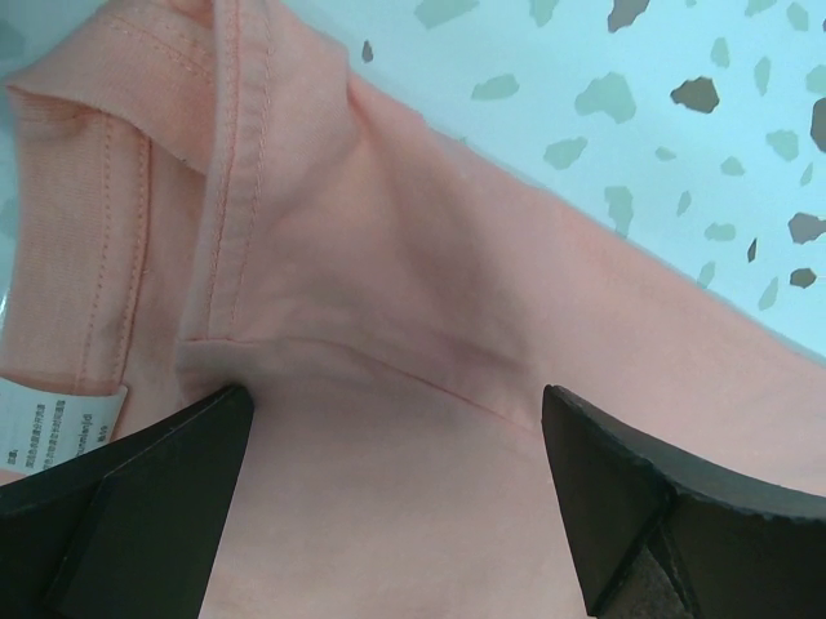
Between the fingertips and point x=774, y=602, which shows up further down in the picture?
point x=774, y=602
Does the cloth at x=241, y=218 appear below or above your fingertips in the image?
above
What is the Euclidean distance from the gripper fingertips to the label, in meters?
0.089 metres
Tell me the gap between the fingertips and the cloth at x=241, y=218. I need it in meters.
0.065 metres
